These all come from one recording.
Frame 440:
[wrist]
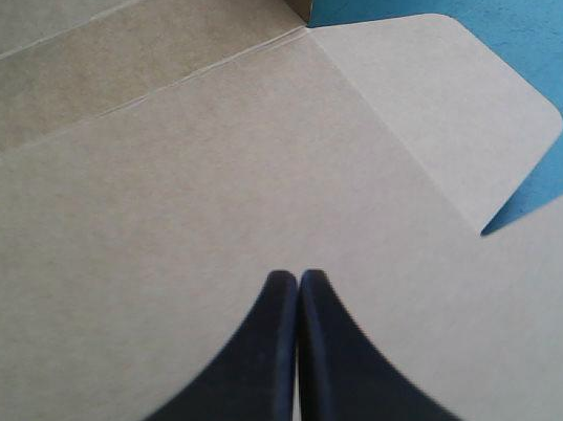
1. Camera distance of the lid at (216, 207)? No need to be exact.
around 12 inches
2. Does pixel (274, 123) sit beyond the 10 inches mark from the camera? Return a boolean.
true
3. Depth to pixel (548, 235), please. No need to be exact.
around 12 inches
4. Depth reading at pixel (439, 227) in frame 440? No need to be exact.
around 12 inches
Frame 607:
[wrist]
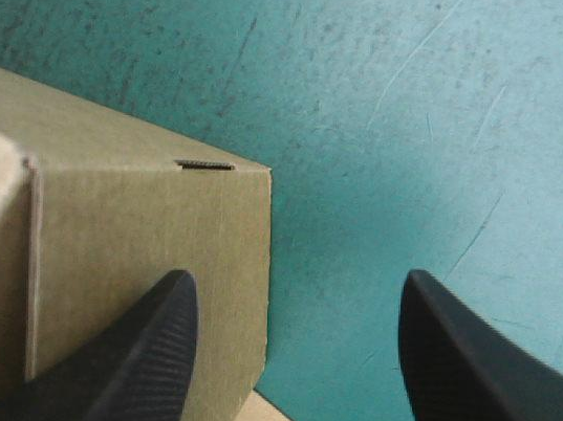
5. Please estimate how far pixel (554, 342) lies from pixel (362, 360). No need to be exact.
around 3 inches
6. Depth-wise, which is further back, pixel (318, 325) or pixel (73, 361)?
pixel (318, 325)
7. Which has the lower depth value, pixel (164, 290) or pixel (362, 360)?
pixel (164, 290)
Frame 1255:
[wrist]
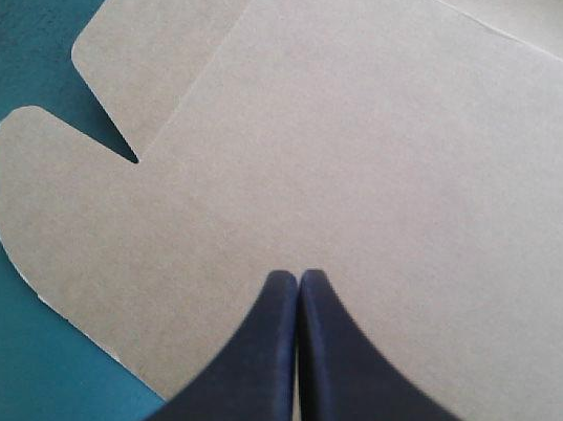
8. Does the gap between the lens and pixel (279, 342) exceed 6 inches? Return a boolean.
false
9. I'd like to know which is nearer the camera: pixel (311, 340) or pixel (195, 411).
pixel (195, 411)
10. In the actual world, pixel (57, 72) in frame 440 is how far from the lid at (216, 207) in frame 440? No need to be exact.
around 7 inches
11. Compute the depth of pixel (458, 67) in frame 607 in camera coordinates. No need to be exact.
around 9 inches
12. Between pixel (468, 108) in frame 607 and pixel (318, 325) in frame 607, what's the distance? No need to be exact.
around 5 inches
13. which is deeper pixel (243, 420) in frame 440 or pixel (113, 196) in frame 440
pixel (113, 196) in frame 440
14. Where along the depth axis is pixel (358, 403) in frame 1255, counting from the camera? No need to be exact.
around 3 inches
